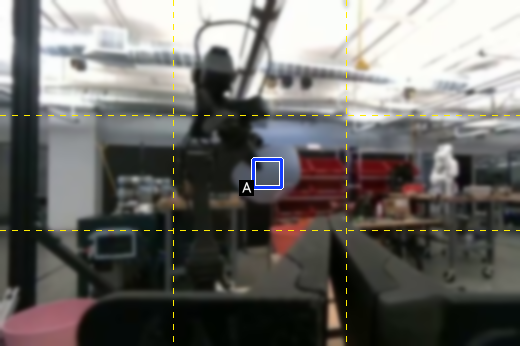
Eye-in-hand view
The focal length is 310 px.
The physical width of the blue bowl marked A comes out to 13.8 centimetres.
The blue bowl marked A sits 60.8 centimetres from the camera.
